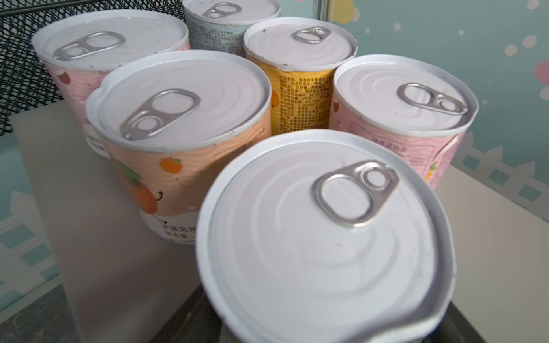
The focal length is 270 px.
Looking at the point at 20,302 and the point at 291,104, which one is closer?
the point at 291,104

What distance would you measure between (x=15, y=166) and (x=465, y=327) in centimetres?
53.2

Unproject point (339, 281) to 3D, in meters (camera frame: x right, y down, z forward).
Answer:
(0.017, 0.026, 0.068)

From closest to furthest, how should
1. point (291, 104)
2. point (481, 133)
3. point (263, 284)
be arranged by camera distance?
point (263, 284) → point (291, 104) → point (481, 133)

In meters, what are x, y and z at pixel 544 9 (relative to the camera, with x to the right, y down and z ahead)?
(0.419, -0.234, 0.330)

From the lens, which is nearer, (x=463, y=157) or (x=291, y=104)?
(x=291, y=104)

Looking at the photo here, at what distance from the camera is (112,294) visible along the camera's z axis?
133 millimetres

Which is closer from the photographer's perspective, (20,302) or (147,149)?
(147,149)

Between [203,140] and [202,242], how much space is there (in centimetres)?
4.0

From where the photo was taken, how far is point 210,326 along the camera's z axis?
0.308 feet

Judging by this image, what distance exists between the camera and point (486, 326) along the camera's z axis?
0.366ft

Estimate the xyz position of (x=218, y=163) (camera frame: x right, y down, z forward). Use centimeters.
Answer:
(-2.2, -0.4, 11.2)

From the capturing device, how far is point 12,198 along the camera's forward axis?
441 millimetres

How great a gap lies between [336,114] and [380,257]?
0.078m

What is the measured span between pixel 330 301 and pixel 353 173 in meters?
0.040

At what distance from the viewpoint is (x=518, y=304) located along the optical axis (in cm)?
11.6

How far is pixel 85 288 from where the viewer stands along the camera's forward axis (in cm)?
13.5

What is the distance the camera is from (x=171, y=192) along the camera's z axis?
11.8 centimetres

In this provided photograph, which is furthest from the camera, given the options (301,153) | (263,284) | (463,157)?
(463,157)

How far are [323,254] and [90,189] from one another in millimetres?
153

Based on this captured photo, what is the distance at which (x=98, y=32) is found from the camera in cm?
16.4

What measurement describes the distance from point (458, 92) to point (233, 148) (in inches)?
4.82

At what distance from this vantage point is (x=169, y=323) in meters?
0.082
